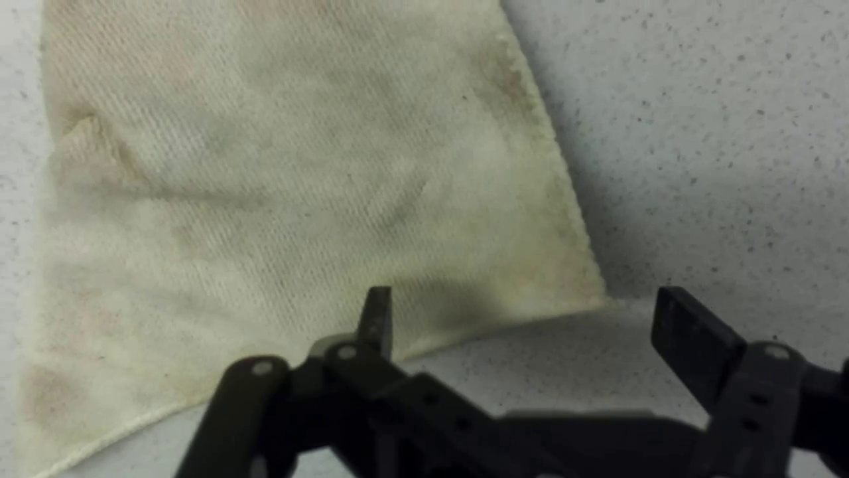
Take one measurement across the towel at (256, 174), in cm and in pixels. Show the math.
True size ≈ 20.1 cm
Edges: (32, 243), (537, 88)
Apparent size = √((537 - 32)² + (243 - 88)²) = 528 px
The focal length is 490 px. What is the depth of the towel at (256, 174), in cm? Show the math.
Depth = focal length · true size / apparent size = 490 · 20.1 / 528 = 18.7 cm
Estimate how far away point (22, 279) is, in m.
0.199
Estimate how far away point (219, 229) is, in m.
0.185
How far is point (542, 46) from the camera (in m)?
0.161
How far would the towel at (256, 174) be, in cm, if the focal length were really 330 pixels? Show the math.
Depth = focal length · true size / apparent size = 330 · 20.1 / 528 = 12.6 cm
